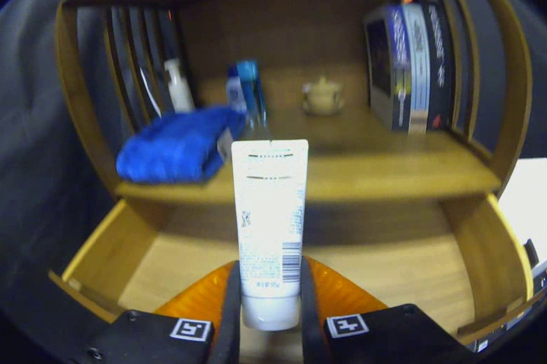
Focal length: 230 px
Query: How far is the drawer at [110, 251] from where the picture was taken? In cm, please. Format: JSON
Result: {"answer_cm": 26.7}
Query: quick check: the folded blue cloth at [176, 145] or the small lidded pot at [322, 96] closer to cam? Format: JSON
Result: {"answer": "folded blue cloth"}
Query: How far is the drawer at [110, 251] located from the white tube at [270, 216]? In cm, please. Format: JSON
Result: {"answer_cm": 31.0}
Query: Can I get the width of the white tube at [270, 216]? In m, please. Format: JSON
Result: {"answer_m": 0.034}
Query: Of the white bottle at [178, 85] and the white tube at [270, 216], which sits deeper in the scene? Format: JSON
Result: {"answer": "white bottle"}
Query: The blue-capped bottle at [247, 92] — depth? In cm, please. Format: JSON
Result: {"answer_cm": 44.8}
